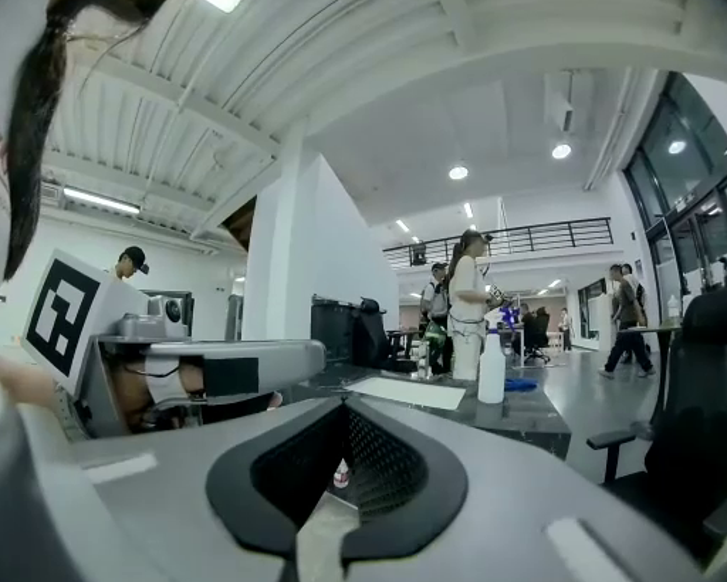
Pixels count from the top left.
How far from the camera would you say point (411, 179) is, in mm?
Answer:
About 6264 mm
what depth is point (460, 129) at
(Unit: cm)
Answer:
About 433.1 cm
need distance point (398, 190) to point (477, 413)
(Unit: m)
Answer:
About 7.369 m
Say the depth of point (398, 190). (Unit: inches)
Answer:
About 268.3 in
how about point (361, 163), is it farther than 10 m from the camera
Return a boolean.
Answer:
False
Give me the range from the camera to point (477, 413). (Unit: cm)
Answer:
About 48.2 cm
